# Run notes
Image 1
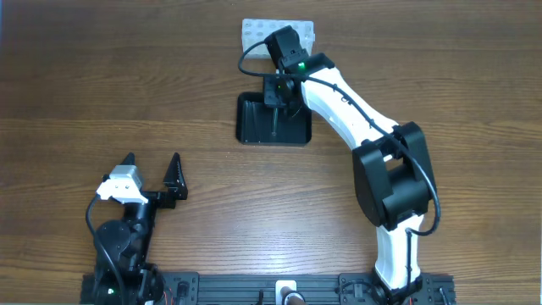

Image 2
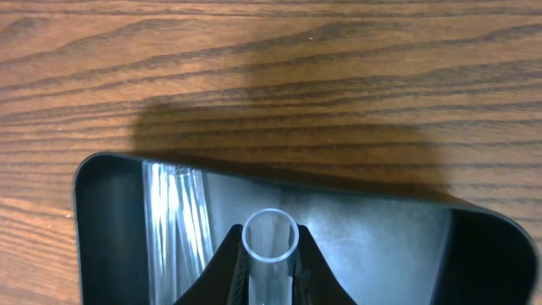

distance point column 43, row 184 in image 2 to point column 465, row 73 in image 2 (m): 0.26
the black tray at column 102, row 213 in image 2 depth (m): 0.14
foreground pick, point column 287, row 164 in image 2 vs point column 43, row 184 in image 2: point column 287, row 164 in image 2
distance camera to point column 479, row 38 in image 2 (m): 0.12
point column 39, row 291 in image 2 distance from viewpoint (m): 0.21
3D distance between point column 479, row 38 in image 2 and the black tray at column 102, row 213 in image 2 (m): 0.20
